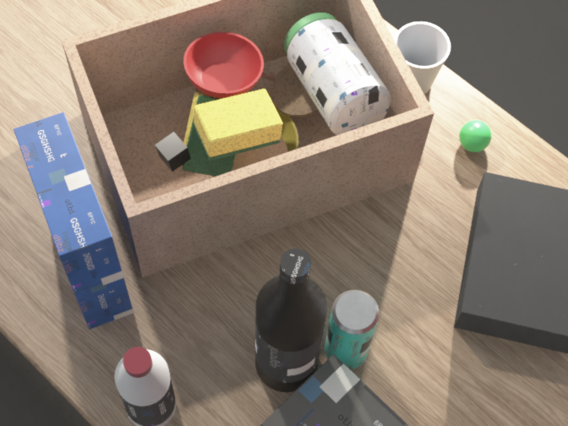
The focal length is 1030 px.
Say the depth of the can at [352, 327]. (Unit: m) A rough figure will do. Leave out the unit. 1.1
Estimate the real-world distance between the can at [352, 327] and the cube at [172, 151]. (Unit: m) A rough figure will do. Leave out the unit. 0.3
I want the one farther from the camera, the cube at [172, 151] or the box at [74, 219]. cube
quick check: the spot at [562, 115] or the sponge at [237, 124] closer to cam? sponge at [237, 124]
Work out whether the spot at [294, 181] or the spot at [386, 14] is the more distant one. spot at [386, 14]
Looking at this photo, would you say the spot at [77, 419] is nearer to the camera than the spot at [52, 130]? no
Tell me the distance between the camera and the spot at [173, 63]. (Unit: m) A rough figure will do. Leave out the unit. 1.4
